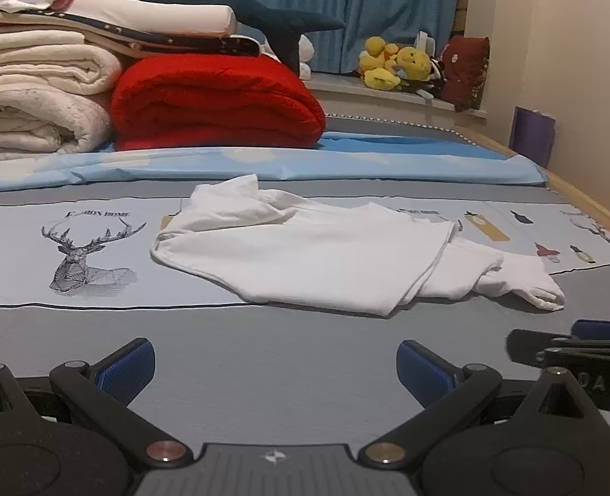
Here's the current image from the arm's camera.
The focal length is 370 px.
At what distance from the camera does the surface at (220,436) appear?
Estimated at 29.3 cm.
Tell me how far into the scene the folded red fleece blanket at (213,102) sits, measured from the camera.
87.0 cm from the camera.
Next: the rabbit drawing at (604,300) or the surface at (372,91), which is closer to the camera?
I can't tell, because I don't see any rabbit drawing.
What's the depth of the rumpled white cotton garment at (317,253) in this frame?
57.4 cm.
